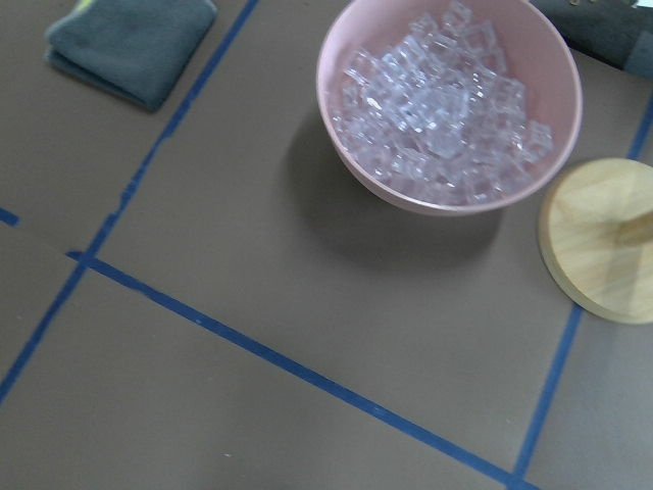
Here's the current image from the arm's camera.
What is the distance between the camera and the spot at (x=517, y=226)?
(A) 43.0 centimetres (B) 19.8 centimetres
A
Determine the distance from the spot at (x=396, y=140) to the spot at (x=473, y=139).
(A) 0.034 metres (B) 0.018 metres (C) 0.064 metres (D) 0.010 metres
C
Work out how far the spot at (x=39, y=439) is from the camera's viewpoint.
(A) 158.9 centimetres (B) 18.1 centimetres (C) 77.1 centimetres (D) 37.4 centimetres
D
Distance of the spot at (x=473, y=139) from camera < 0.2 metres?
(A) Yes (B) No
B
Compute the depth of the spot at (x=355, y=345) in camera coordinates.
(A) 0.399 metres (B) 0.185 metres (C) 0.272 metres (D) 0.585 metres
A
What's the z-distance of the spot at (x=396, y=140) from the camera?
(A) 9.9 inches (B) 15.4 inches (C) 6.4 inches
B
